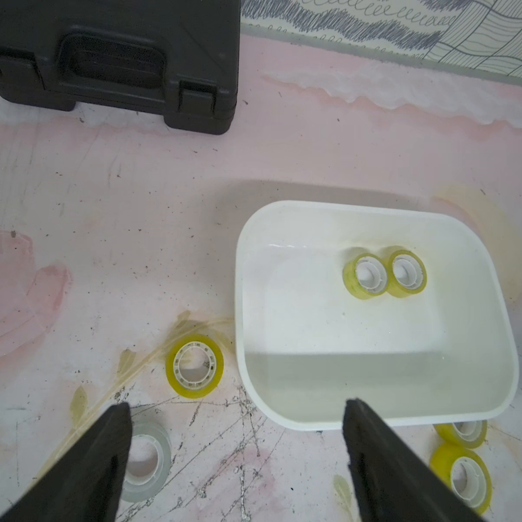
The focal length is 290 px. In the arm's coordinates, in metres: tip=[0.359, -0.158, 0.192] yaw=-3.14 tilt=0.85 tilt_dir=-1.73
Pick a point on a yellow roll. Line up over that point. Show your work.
Yellow roll: at (473, 488)
Going straight down, the gripper lands at: (203, 392)
Error right in the image ≈ 0.244 m
Error up in the image ≈ -0.077 m
Image right, in the arm's axes = (cos(yaw), sin(yaw)) = (cos(-3.14), sin(-3.14)) = (-1.000, -0.002)
Image up, in the arm's axes = (-sin(yaw), cos(yaw)) = (0.002, -1.000)
Move = error right × image right + error up × image up = 0.244 × (-1.000, -0.002) + (-0.077) × (0.002, -1.000) = (-0.244, 0.077) m
Target = tip + move = (0.359, -0.158) + (-0.244, 0.077) = (0.115, -0.081) m
Distance to move = √((-0.244)² + 0.077²) = 0.256 m
Already lined up (within 0.02 m)? 0.256 ≥ 0.02, so no
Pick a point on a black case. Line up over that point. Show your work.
Black case: at (136, 55)
Going straight down, the gripper lands at: (203, 392)
Error right in the image ≈ -0.078 m
Error up in the image ≈ 0.278 m
Image right, in the arm's axes = (cos(yaw), sin(yaw)) = (cos(-3.14), sin(-3.14)) = (-1.000, -0.002)
Image up, in the arm's axes = (-sin(yaw), cos(yaw)) = (0.002, -1.000)
Move = error right × image right + error up × image up = -0.078 × (-1.000, -0.002) + 0.278 × (0.002, -1.000) = (0.079, -0.278) m
Target = tip + move = (0.359, -0.158) + (0.079, -0.278) = (0.438, -0.436) m
Distance to move = √(0.079² + (-0.278)²) = 0.289 m
Already lined up (within 0.02 m)? 0.289 ≥ 0.02, so no
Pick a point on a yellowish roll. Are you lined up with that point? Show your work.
Yellowish roll: at (464, 433)
Going straight down, the gripper lands at: (203, 392)
Error right in the image ≈ 0.245 m
Error up in the image ≈ -0.037 m
Image right, in the arm's axes = (cos(yaw), sin(yaw)) = (cos(-3.14), sin(-3.14)) = (-1.000, -0.002)
Image up, in the arm's axes = (-sin(yaw), cos(yaw)) = (0.002, -1.000)
Move = error right × image right + error up × image up = 0.245 × (-1.000, -0.002) + (-0.037) × (0.002, -1.000) = (-0.245, 0.037) m
Target = tip + move = (0.359, -0.158) + (-0.245, 0.037) = (0.114, -0.121) m
Distance to move = √((-0.245)² + 0.037²) = 0.248 m
Lined up (within 0.02 m)? 0.248 ≥ 0.02, so no
